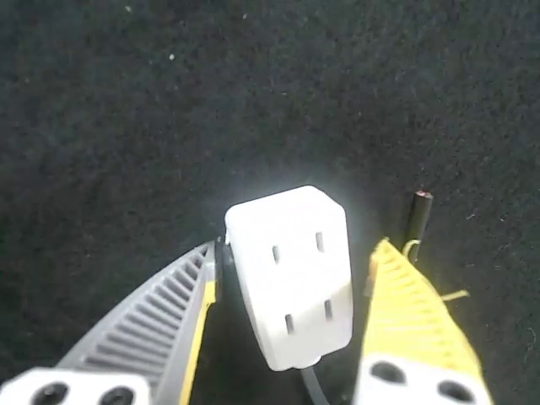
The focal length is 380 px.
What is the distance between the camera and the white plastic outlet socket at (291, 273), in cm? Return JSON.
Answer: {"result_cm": 9.2}
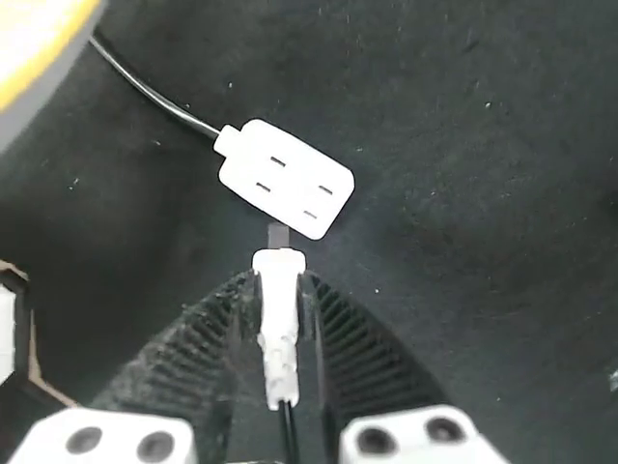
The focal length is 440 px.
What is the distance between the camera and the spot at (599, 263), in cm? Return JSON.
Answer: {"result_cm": 19.8}
